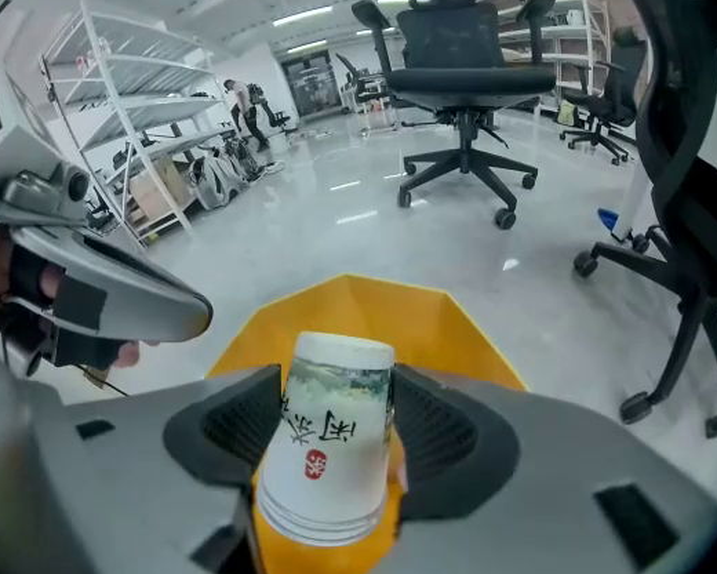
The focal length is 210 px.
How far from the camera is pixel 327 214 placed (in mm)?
920

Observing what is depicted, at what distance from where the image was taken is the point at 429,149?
4.492ft

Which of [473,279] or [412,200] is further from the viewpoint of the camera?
[412,200]

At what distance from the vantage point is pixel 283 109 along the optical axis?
14.209 ft

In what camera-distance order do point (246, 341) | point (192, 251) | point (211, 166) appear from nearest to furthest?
point (246, 341) → point (192, 251) → point (211, 166)

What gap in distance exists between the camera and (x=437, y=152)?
0.86 m

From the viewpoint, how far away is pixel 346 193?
1040 millimetres

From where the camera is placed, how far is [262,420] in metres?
0.08

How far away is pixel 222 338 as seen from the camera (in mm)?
537

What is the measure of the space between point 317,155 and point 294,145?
135.0 cm

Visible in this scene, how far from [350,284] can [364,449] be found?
137mm

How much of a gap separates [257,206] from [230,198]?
0.51 meters

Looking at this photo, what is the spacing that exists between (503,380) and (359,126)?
3.72m

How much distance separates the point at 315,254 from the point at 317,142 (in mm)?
2518

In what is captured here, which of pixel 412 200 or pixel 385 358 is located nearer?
pixel 385 358

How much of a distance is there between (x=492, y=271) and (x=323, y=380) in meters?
0.60

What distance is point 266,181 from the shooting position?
158.8cm

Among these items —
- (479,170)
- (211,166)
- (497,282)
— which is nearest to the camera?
(497,282)

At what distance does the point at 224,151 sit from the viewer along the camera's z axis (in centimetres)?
145.8

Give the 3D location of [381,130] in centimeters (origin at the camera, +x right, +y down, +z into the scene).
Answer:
(32.9, -195.3, 223.5)

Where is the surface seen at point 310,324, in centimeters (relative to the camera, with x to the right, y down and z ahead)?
(-4.8, 3.9, 21.0)

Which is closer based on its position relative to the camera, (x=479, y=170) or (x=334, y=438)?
(x=334, y=438)

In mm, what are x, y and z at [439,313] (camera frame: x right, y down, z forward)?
(67, 23, 171)
